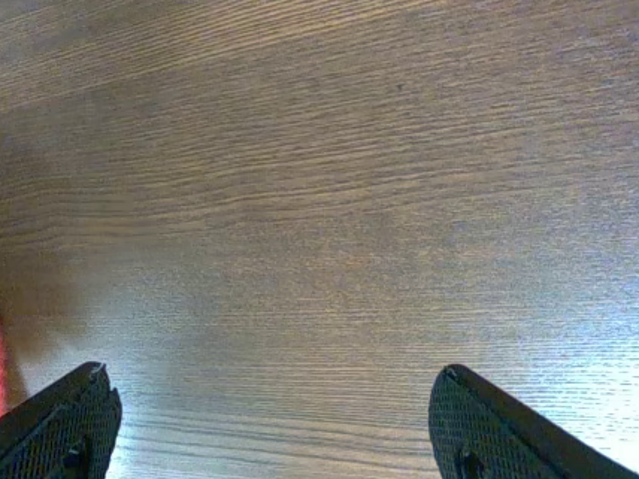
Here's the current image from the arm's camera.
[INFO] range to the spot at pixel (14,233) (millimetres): 352
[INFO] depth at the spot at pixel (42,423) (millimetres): 65
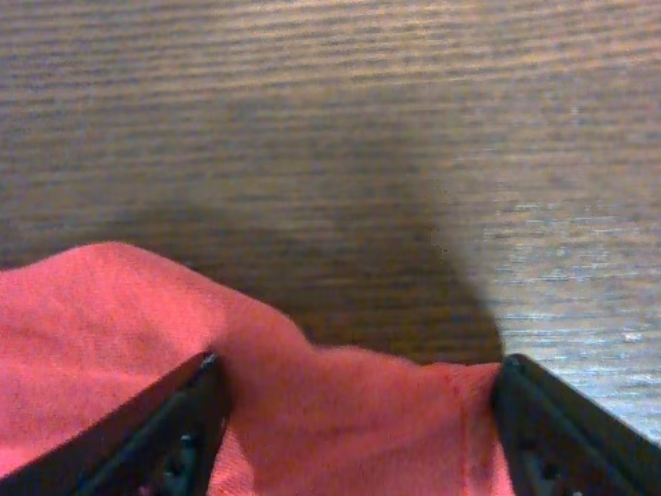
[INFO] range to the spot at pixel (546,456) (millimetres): 70
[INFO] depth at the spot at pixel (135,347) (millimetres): 101
